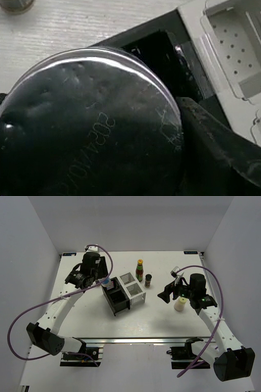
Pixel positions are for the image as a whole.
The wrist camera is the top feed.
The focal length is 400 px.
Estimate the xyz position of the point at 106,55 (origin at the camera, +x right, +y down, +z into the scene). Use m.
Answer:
(-0.007, -0.013, 0.118)

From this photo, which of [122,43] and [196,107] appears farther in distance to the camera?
[122,43]

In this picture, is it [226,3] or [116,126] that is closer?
[116,126]

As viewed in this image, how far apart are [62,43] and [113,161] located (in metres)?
0.313

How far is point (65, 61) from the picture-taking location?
11.5 cm

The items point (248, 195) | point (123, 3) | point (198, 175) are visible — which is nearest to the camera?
point (248, 195)

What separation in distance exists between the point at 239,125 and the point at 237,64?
0.129m

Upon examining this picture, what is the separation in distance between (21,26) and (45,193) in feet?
1.047

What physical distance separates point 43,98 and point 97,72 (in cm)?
1.7

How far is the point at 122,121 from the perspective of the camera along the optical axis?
116 millimetres

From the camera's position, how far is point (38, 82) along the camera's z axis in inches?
4.51

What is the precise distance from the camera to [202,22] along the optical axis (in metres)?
0.304

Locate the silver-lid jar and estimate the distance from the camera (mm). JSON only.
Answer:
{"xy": [85, 163], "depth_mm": 116}

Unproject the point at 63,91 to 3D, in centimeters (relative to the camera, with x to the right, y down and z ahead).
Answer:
(-1.9, -0.2, 11.4)

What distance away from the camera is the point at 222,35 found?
0.420 metres

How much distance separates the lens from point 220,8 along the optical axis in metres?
0.323

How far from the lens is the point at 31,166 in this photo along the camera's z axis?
4.55 inches

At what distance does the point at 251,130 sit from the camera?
0.308 metres
